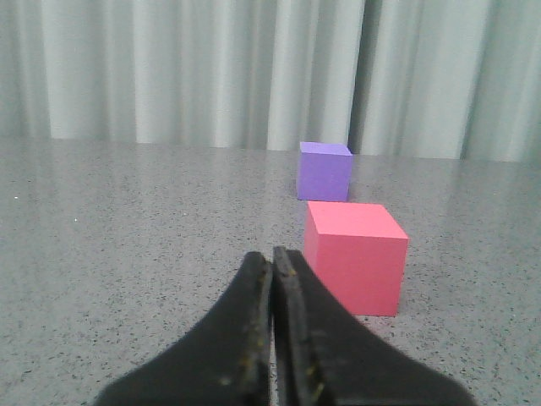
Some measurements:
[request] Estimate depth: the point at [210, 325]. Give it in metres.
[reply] approx. 0.078m
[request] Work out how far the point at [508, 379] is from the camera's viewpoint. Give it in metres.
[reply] approx. 0.239m
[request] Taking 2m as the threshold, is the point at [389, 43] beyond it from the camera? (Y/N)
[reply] N
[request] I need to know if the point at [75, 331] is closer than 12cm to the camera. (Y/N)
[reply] N
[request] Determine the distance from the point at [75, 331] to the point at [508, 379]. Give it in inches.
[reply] approx. 10.1in
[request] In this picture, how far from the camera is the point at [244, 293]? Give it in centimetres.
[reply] approx. 9.3cm
